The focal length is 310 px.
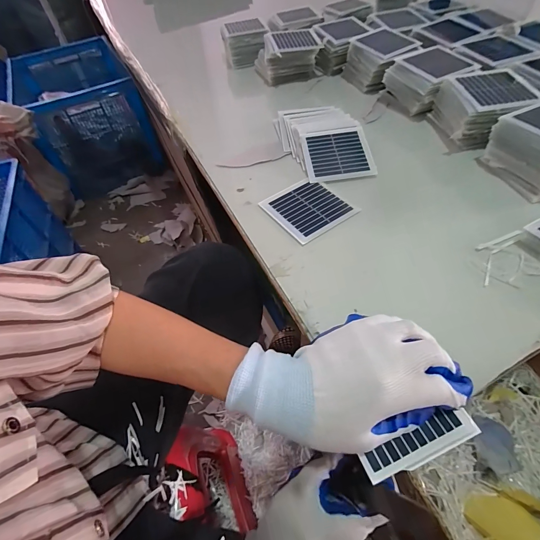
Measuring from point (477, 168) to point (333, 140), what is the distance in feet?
0.665

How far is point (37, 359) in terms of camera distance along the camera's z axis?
0.214 metres

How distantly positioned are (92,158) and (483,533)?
6.609 ft

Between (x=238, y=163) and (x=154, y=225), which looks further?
(x=154, y=225)

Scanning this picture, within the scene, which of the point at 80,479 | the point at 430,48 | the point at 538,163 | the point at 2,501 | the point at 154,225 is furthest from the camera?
the point at 154,225

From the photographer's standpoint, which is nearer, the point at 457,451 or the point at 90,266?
the point at 90,266

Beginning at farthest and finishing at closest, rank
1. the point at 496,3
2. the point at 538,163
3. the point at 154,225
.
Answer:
the point at 154,225 > the point at 496,3 > the point at 538,163

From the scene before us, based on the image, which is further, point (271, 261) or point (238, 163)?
point (238, 163)

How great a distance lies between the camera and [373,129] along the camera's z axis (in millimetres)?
507

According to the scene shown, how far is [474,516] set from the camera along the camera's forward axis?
0.567m

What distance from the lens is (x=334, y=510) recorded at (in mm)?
248

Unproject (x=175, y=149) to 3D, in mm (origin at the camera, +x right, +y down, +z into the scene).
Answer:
(-379, -480, 1226)

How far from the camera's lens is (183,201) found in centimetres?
162.9

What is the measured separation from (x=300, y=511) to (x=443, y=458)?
1.765ft

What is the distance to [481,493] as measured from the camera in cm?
58.0

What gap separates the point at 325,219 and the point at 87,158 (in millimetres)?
1699

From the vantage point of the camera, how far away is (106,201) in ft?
5.439

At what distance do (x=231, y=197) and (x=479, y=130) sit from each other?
36.0cm

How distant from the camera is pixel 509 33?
21.65 inches

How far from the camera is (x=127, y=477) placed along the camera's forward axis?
1.123ft

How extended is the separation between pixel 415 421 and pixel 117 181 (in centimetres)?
189.1

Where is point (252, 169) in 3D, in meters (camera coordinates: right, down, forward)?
(-0.026, -0.149, 0.457)

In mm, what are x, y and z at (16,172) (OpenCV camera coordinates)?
(-846, -325, 1025)
